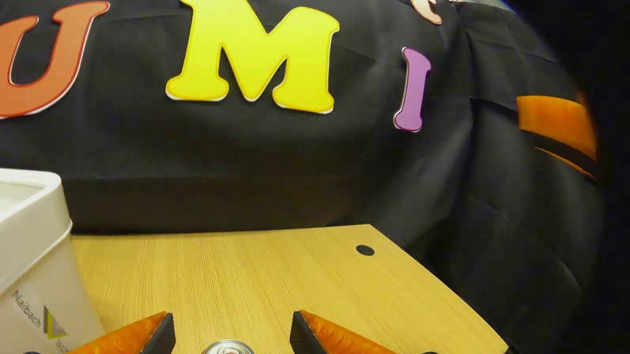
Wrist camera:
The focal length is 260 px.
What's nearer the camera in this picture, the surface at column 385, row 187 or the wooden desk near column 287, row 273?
wooden desk near column 287, row 273

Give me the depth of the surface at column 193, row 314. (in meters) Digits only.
0.294

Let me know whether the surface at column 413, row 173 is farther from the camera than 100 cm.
No

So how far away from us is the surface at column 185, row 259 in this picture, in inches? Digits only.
16.3

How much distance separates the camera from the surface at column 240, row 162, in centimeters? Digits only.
49.3

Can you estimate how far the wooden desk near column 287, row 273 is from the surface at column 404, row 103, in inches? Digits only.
23.2

